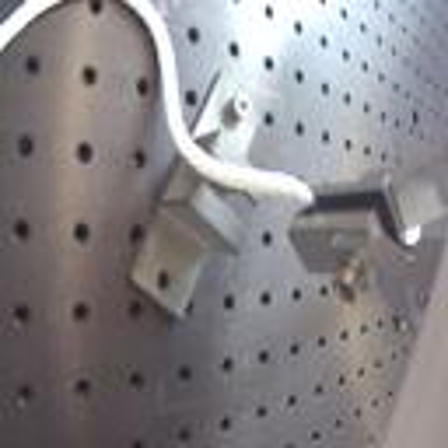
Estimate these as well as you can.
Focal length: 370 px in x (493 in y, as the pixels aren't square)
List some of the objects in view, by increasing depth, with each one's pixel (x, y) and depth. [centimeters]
- metal bracket: [190, 222], 15.4 cm
- metal screw: [239, 106], 18.3 cm

